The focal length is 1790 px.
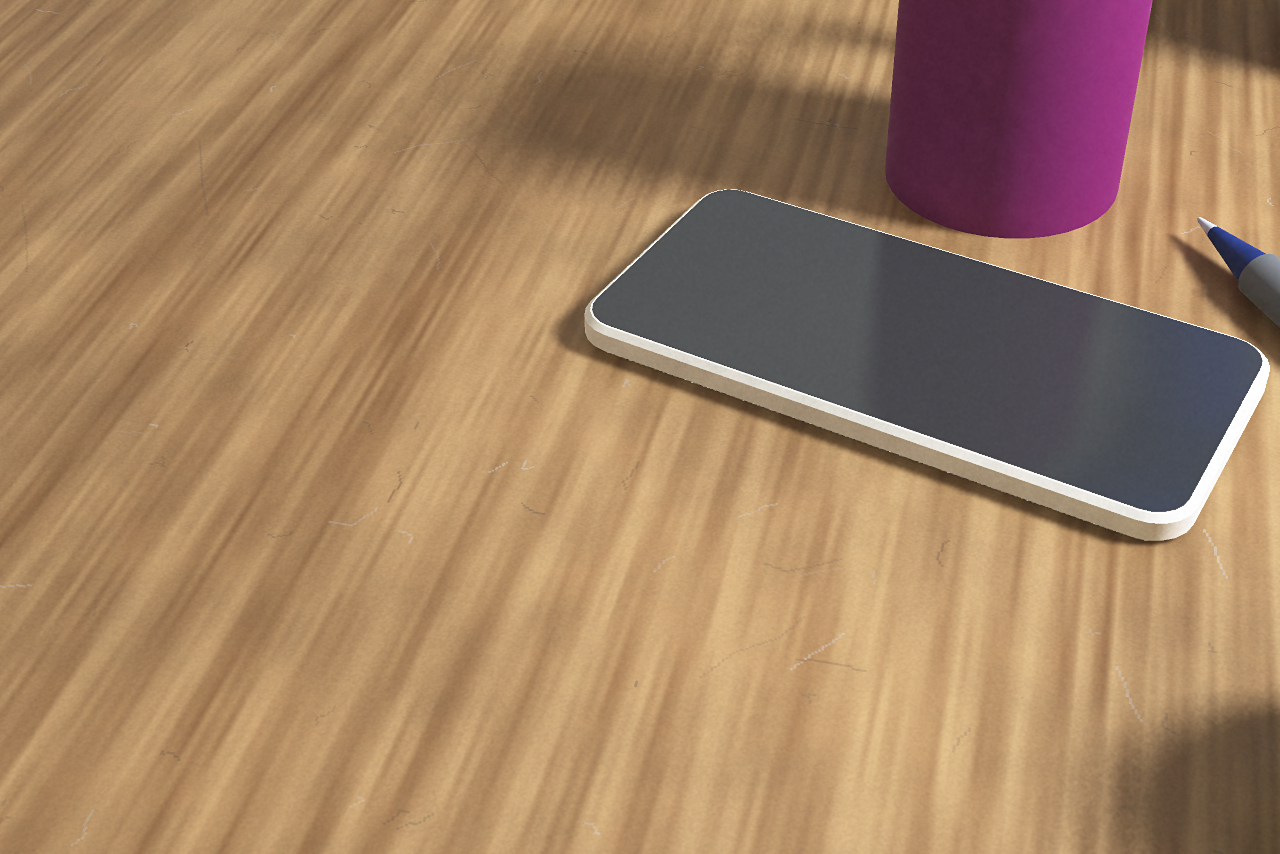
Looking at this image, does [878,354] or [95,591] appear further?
[878,354]

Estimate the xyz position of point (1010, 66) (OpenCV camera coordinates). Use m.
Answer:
(0.093, -0.091, 0.450)

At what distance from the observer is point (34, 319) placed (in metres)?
0.459

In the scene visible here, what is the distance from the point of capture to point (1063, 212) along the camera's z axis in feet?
1.571

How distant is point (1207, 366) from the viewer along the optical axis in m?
0.423

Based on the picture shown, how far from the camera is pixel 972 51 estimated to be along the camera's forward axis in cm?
45.2

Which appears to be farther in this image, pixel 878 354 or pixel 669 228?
pixel 669 228

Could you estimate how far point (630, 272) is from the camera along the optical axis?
18.00 inches

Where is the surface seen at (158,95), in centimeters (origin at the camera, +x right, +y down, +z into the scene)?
(-14.8, -10.2, 55.0)

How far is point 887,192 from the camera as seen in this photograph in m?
0.501

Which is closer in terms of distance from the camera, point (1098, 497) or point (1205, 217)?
point (1098, 497)

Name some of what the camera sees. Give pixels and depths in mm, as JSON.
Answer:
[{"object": "phone", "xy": [940, 359], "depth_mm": 427}]

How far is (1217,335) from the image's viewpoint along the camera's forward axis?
43.3cm

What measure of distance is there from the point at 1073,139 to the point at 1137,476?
0.366 feet

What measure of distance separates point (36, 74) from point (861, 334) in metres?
0.289

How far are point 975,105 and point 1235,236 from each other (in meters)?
0.083

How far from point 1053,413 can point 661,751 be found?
130mm

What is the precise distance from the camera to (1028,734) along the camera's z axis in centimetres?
34.7
